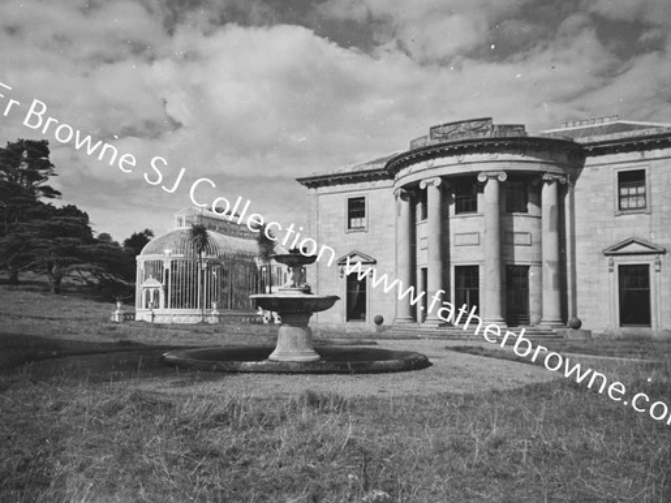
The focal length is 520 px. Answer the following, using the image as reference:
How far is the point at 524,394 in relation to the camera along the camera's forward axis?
7.69 metres

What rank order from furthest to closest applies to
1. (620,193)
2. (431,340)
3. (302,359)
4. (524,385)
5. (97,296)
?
(97,296), (620,193), (431,340), (302,359), (524,385)

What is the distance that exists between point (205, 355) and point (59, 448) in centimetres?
622

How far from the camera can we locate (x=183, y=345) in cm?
1450

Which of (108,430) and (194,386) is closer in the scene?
(108,430)

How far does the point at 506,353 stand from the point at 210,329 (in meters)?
12.8

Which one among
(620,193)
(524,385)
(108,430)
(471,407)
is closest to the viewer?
(108,430)

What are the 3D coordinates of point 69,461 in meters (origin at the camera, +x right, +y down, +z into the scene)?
(-2.33, 1.84, 4.56)

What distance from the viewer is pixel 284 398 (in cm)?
674

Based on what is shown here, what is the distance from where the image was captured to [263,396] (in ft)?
22.6

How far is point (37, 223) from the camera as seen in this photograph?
23.8m

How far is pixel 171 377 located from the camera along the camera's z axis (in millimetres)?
8393

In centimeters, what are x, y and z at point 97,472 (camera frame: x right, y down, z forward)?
(-200, 185, 437)

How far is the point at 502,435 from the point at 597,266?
2137cm

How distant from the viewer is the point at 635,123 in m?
26.3

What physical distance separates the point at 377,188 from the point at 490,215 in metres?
7.69

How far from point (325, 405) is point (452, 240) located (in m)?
19.8

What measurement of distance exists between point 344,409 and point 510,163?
1987cm

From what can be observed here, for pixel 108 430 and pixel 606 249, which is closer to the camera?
pixel 108 430

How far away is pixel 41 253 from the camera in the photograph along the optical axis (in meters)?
27.4

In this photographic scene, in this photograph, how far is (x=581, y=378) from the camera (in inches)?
367

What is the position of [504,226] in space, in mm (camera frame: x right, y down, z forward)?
(7866, -1179, 24418)
